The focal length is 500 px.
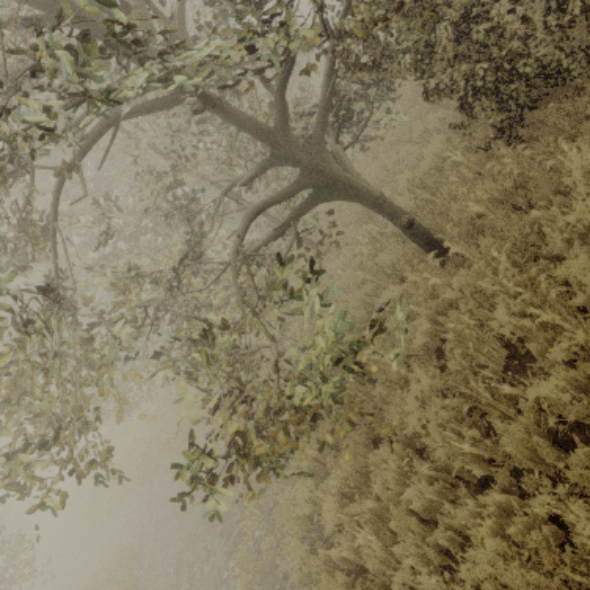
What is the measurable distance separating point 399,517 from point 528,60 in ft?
16.2

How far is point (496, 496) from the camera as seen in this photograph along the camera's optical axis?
4452 millimetres

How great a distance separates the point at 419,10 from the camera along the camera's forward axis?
5.25m

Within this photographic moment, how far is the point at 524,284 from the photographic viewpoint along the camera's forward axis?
4.78 metres

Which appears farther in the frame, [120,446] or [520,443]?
[120,446]

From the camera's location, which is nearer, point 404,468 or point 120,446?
point 404,468

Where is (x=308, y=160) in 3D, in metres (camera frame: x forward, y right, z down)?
(6.37, 0.15, -1.77)

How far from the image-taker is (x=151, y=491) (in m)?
15.9

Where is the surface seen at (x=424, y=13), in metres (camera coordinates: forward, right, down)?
(4.84, 1.29, -2.85)

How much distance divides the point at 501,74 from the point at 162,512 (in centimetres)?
1292

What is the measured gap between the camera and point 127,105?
11.9ft

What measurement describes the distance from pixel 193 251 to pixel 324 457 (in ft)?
12.3

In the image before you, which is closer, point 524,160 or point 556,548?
point 556,548

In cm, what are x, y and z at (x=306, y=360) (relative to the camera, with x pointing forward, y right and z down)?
(417, 7, 49)

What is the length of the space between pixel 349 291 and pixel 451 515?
4.79 meters

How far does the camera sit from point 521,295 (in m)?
4.84

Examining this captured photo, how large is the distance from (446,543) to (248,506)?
4.84 meters

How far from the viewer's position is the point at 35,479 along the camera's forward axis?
4488 mm

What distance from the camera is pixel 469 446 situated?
5059 mm

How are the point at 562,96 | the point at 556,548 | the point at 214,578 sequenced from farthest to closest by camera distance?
the point at 214,578 > the point at 562,96 > the point at 556,548

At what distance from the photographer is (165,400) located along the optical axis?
728 inches

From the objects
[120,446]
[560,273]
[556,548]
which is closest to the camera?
[556,548]
